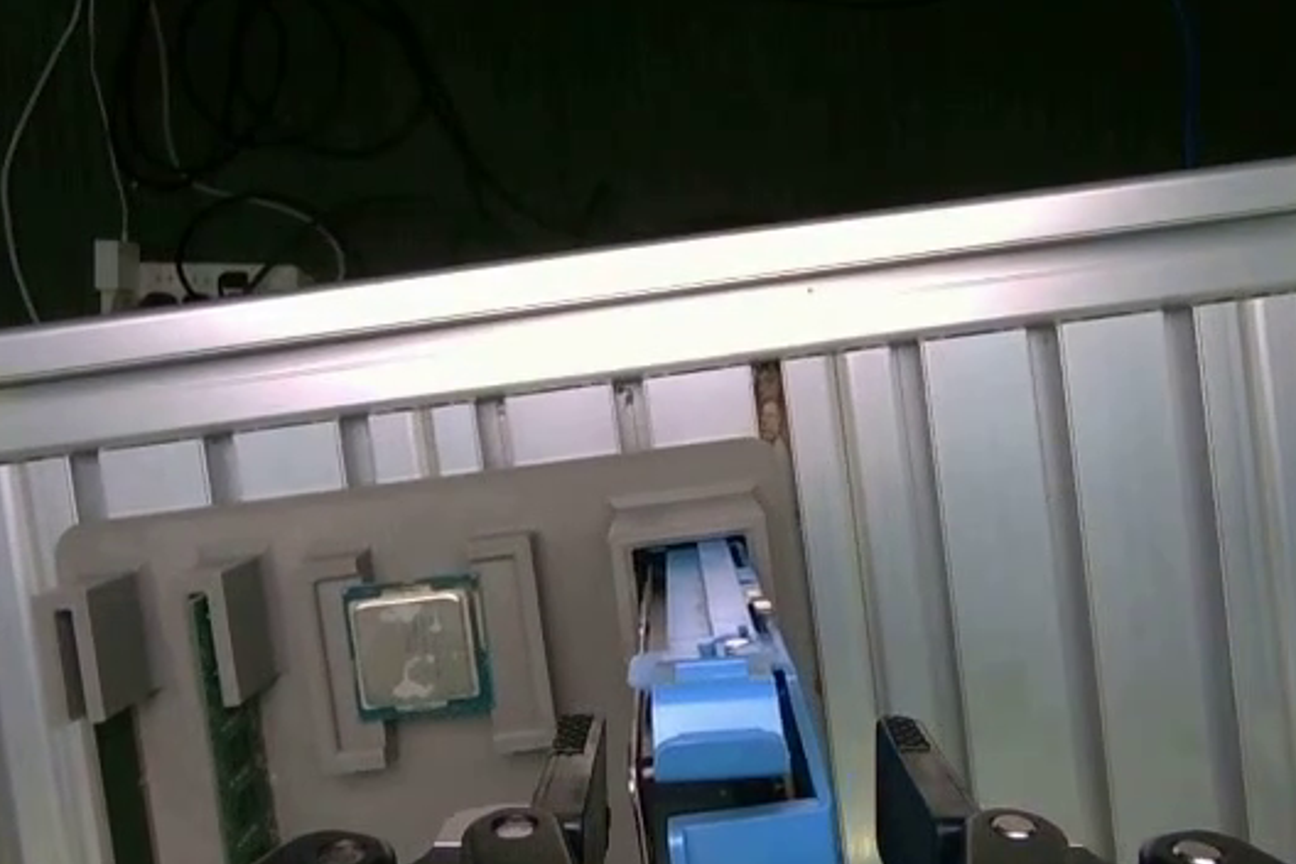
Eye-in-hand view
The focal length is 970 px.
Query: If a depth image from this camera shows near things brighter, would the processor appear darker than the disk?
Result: yes
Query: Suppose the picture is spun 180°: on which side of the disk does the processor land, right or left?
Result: right
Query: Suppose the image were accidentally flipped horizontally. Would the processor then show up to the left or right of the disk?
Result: right
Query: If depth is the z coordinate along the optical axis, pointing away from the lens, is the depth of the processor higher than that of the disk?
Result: yes
